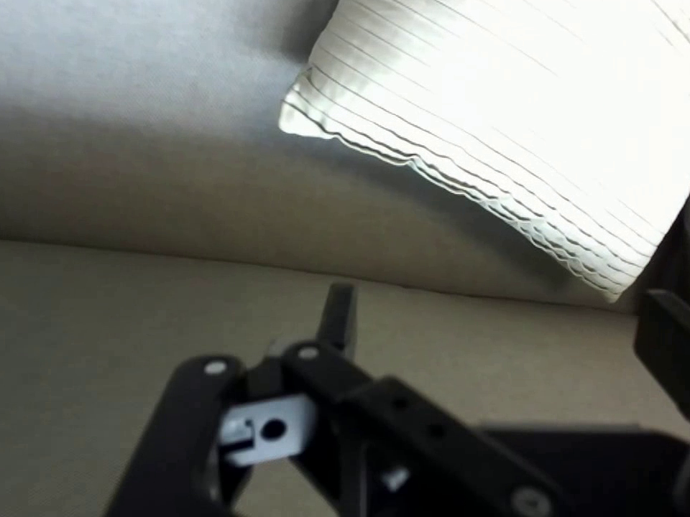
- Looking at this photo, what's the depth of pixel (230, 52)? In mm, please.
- 406 millimetres.
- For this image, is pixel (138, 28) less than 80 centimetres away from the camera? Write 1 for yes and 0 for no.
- 1
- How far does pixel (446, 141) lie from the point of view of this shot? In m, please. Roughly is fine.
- 0.38 metres.
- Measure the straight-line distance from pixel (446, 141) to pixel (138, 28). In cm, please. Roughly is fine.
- 23 centimetres.
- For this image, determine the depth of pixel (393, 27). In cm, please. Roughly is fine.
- 34 centimetres.
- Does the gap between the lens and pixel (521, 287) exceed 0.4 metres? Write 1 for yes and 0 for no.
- 1
